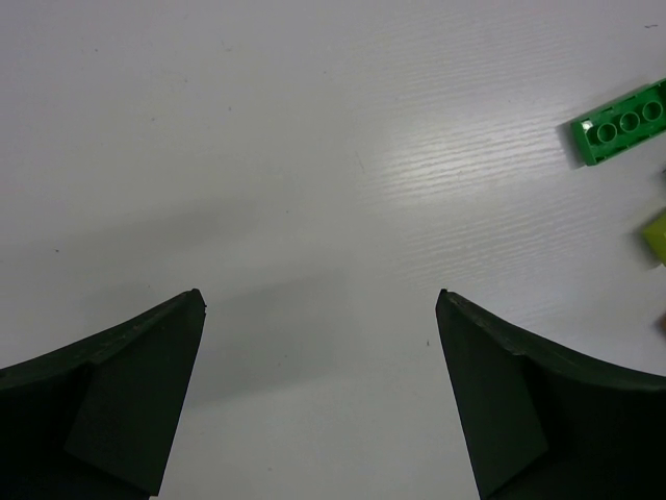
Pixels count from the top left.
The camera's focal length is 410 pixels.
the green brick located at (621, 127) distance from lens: 26.2 centimeters
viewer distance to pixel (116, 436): 9.3 centimeters
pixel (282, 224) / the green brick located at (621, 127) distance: 23.0 centimeters
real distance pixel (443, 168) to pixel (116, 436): 23.7 centimeters
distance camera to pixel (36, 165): 26.5 centimeters
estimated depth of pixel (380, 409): 29.1 centimeters
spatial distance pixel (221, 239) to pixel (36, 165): 12.9 centimeters
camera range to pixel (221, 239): 27.3 centimeters
